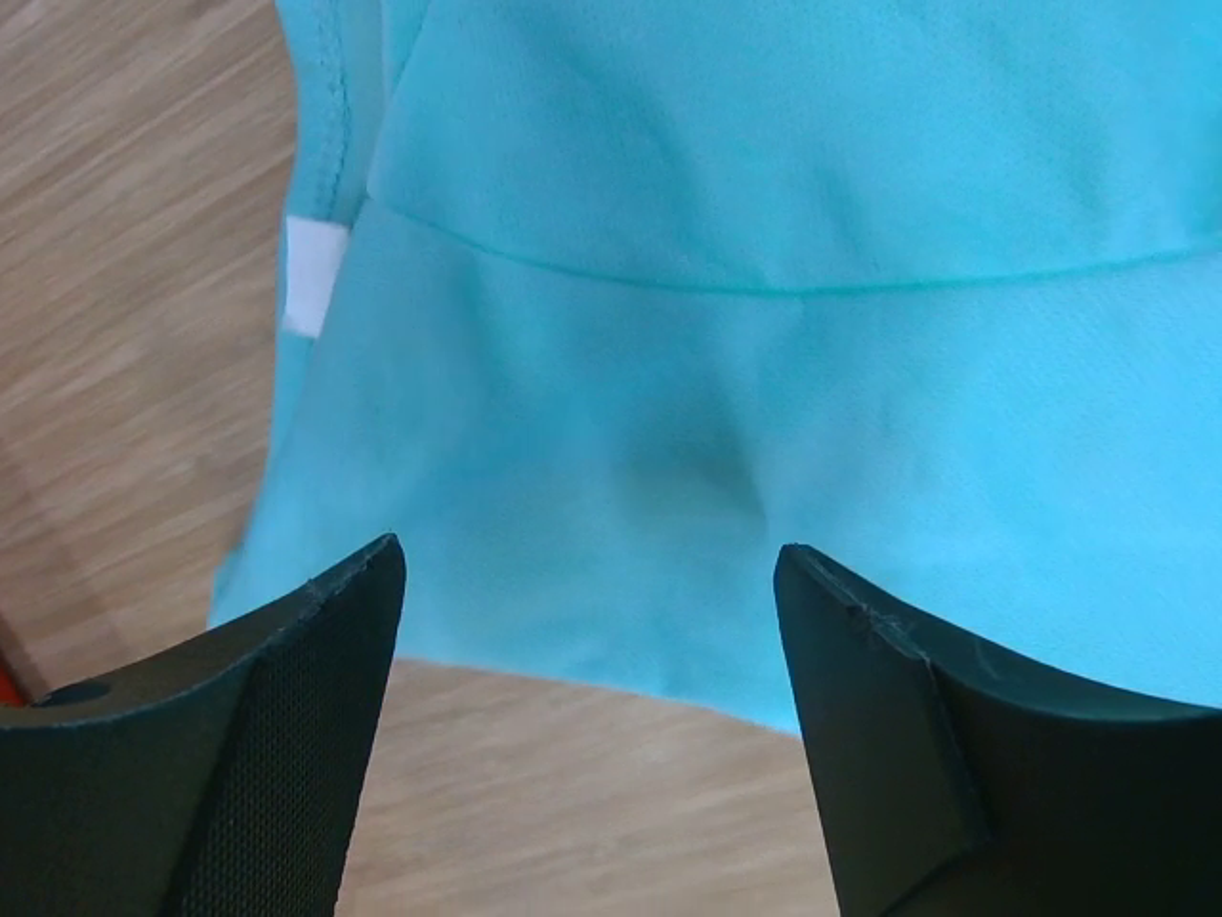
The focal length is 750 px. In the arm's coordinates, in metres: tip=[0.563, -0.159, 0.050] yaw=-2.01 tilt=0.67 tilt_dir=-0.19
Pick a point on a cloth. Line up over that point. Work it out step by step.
Cloth: at (711, 285)
Going straight down, the gripper lands at: (621, 511)
Offset right in the picture ≈ 0.020 m
Offset up in the picture ≈ 0.052 m
Picture right, in the arm's axes = (cos(yaw), sin(yaw)) = (cos(-2.01), sin(-2.01)) = (-0.425, -0.905)
Picture up, in the arm's axes = (-sin(yaw), cos(yaw)) = (0.905, -0.425)
Move = offset right * picture right + offset up * picture up = 0.020 * (-0.425, -0.905) + 0.052 * (0.905, -0.425) = (0.039, -0.040) m
Target = tip + move = (0.563, -0.159) + (0.039, -0.040) = (0.602, -0.199) m
Distance to move = sqrt(0.039^2 + (-0.040)^2) = 0.056 m
Lined up to begin with (within 0.02 m)? 0.056 >= 0.02, so no
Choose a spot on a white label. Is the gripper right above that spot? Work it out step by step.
White label: at (316, 243)
Going straight down, the gripper lands at: (621, 511)
Offset right in the picture ≈ -0.071 m
Offset up in the picture ≈ 0.061 m
Picture right, in the arm's axes = (cos(yaw), sin(yaw)) = (cos(-2.01), sin(-2.01)) = (-0.425, -0.905)
Picture up, in the arm's axes = (-sin(yaw), cos(yaw)) = (0.905, -0.425)
Move = offset right * picture right + offset up * picture up = -0.071 * (-0.425, -0.905) + 0.061 * (0.905, -0.425) = (0.085, 0.038) m
Target = tip + move = (0.563, -0.159) + (0.085, 0.038) = (0.648, -0.121) m
Distance to move = sqrt(0.085^2 + 0.038^2) = 0.093 m
Lined up (within 0.02 m)? 0.093 >= 0.02, so no
